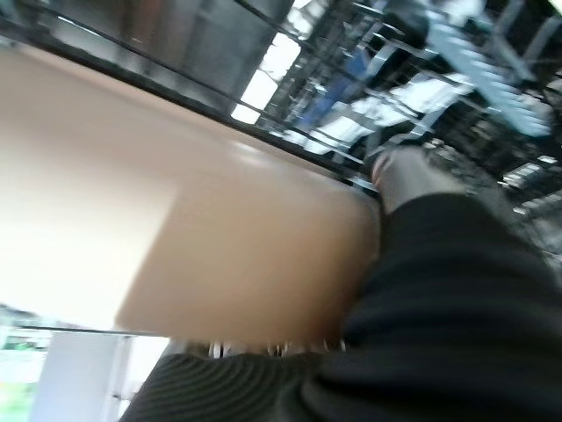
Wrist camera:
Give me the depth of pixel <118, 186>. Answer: The z-distance from the camera to pixel <118, 186> is 6.9 cm.
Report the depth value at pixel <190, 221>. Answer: From the lens, pixel <190, 221> is about 7.4 cm away.
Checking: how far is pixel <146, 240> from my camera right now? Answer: Seen from the camera, pixel <146, 240> lies at a depth of 7.1 cm.
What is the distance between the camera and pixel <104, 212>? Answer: From the viewpoint of this photo, pixel <104, 212> is 6.9 cm away.
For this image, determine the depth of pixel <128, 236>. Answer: The z-distance from the camera to pixel <128, 236> is 7.0 cm.
